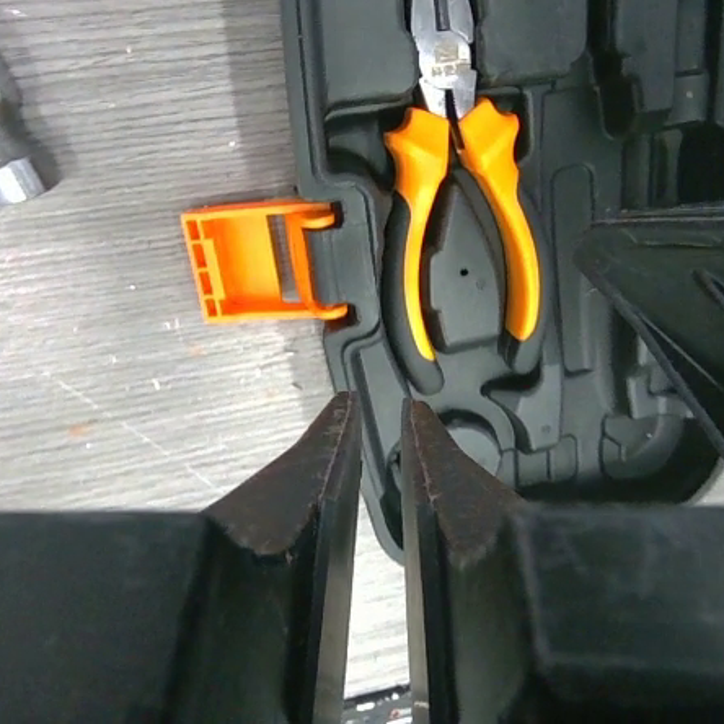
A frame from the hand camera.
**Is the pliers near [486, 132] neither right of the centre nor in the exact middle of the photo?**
no

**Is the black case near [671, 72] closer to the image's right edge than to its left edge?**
yes

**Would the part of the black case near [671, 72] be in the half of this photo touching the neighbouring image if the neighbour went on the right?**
yes

